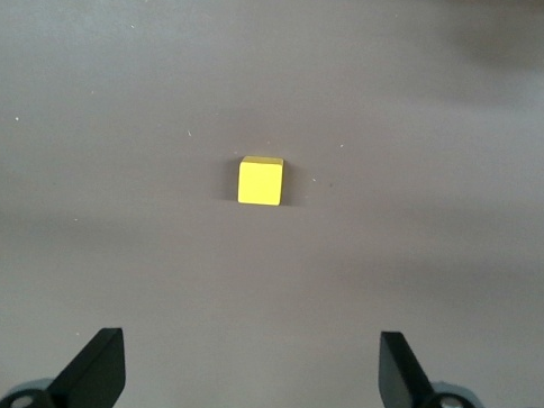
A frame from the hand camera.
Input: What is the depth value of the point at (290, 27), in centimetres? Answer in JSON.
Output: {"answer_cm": 50.9}
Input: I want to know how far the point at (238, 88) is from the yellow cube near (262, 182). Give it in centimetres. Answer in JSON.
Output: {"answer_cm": 12.3}
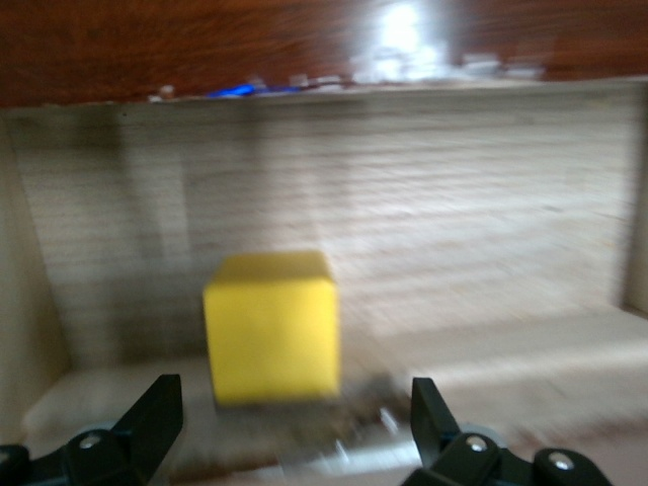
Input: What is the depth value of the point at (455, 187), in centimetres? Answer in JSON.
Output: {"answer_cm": 19.1}
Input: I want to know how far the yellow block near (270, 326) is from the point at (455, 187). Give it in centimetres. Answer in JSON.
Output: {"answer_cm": 11.1}
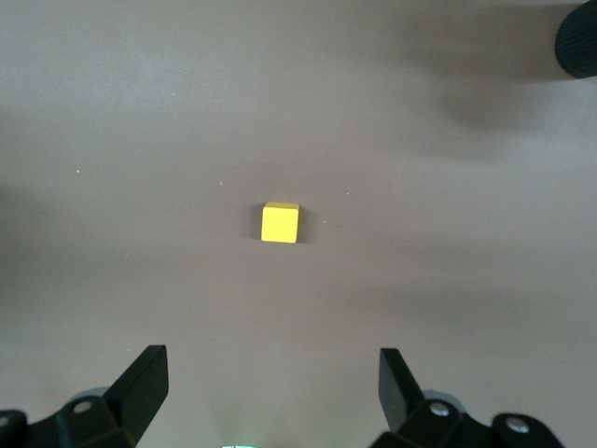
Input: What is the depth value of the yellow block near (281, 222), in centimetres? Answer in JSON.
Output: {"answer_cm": 51.1}
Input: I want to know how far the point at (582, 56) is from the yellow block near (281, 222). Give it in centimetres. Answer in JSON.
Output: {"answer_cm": 44.0}
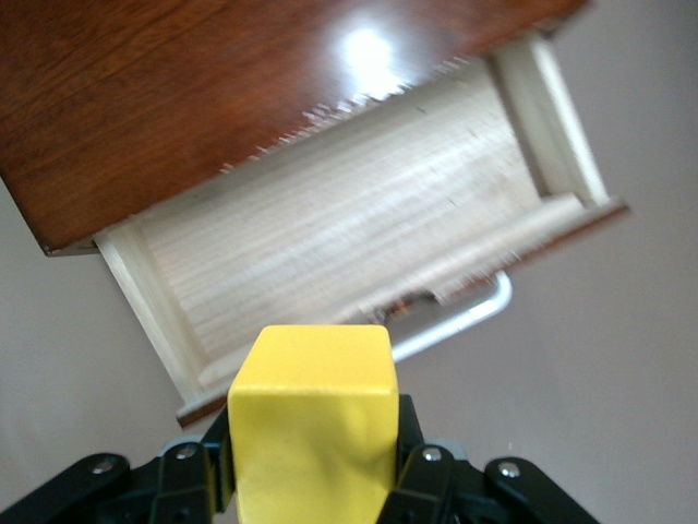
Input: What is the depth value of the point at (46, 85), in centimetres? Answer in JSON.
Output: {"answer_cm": 22.7}
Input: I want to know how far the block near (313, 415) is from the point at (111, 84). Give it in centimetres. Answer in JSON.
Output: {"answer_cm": 21.4}
